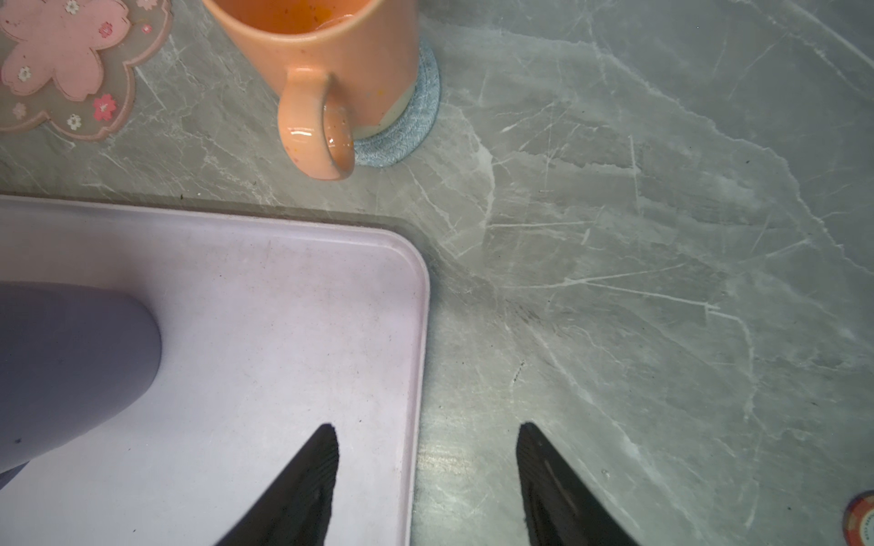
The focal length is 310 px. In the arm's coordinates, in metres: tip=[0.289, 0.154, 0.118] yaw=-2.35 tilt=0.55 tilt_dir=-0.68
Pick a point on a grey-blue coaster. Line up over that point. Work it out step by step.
Grey-blue coaster: at (415, 119)
Going straight down, the gripper lands at: (432, 360)
Gap right in the image ≈ -0.011 m
Gap up in the image ≈ 0.149 m
Image right, in the arm's axes = (cos(yaw), sin(yaw)) = (cos(-2.35), sin(-2.35)) = (-0.703, -0.711)
Image up, in the arm's axes = (-sin(yaw), cos(yaw)) = (0.711, -0.703)
Move = gap right × image right + gap up × image up = -0.011 × (-0.703, -0.711) + 0.149 × (0.711, -0.703) = (0.114, -0.097) m
Goal = tip + move = (0.289, 0.154) + (0.114, -0.097) = (0.403, 0.057) m
Length of the move = √(0.114² + (-0.097)²) = 0.150 m
Lined up before moving (within 0.02 m)? 0.150 ≥ 0.02, so no
